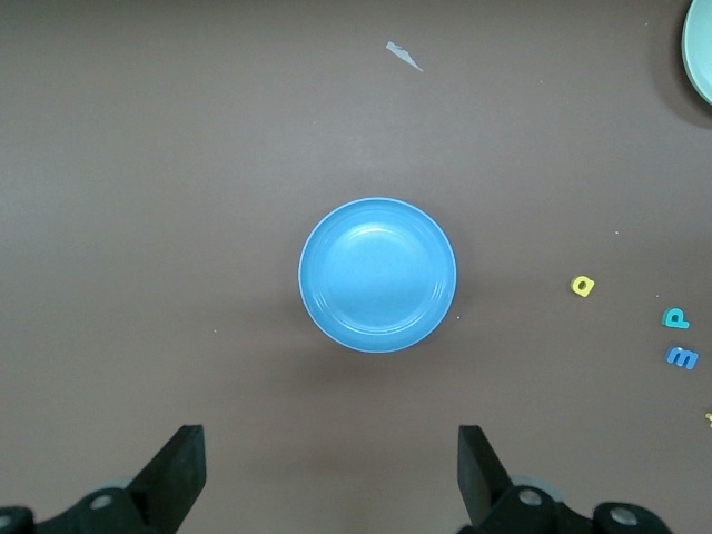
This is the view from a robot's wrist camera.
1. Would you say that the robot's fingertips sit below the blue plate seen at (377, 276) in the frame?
yes
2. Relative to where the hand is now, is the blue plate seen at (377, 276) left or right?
right
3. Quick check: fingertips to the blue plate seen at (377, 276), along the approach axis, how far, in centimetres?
40.2 cm
